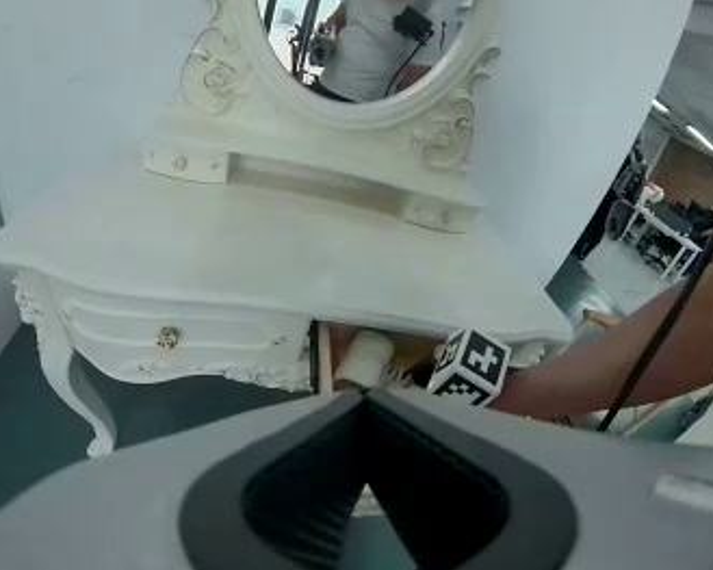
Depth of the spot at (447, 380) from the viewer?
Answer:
0.37 meters
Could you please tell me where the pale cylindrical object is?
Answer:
It is in the open drawer of the dressing table.
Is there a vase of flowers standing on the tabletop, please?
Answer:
No, there isn't.
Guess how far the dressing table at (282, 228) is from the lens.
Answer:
0.57 meters
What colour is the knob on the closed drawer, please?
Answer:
The knob is gold.
